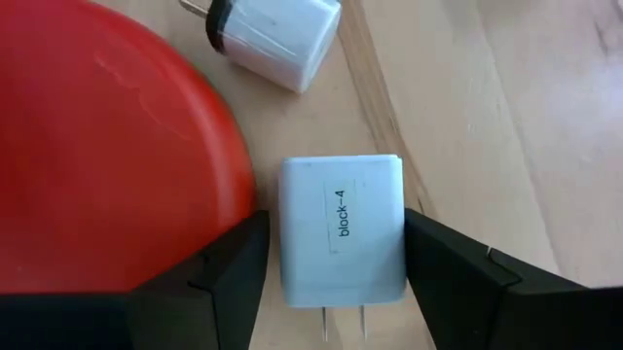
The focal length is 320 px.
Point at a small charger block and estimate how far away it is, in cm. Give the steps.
Position in the image: (341, 191)
Edges: (339, 157), (344, 306)
Size in pixels = √((344 - 339)² + (306 - 157)²) = 149 px
Real size ≈ 4.4 cm
Distance from the camera = focal length · real size / size in pixels = 320 · 4.4 / 149 = 9.4 cm
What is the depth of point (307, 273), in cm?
9.3
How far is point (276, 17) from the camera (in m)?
0.092
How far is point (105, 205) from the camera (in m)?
0.091
